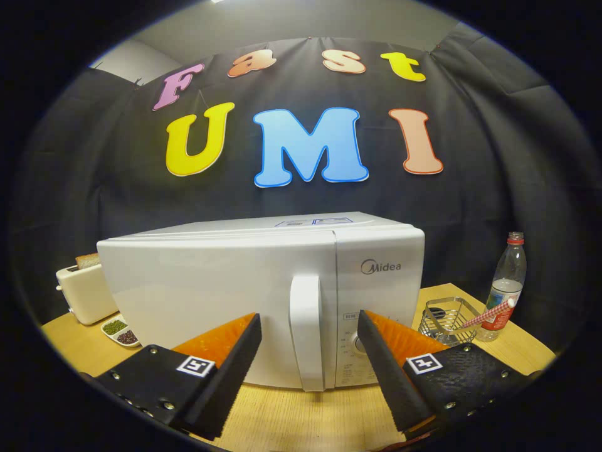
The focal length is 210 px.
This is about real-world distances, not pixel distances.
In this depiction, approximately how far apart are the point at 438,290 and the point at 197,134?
0.952 m

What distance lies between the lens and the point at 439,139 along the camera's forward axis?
532mm

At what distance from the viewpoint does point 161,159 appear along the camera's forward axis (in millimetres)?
632

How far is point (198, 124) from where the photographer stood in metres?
0.619

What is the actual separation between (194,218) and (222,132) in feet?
1.148

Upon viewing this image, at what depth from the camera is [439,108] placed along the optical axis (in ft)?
1.726

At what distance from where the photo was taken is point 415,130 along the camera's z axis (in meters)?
0.542

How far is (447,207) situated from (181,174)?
0.905m

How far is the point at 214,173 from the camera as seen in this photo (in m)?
0.612

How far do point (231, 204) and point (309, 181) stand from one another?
252mm

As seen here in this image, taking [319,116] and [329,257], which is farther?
[319,116]

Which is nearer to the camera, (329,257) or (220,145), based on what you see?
(329,257)

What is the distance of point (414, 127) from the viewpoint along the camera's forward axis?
542 mm

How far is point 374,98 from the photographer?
555mm

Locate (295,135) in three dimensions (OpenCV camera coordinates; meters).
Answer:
(-0.020, -0.322, 0.581)

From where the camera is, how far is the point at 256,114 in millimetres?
595

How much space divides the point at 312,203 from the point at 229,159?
0.317m

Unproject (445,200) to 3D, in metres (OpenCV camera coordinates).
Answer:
(0.457, -0.099, 0.534)

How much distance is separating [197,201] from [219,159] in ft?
0.562

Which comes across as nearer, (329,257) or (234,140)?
(329,257)

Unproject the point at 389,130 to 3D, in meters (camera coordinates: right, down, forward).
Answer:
(0.276, -0.355, 0.552)
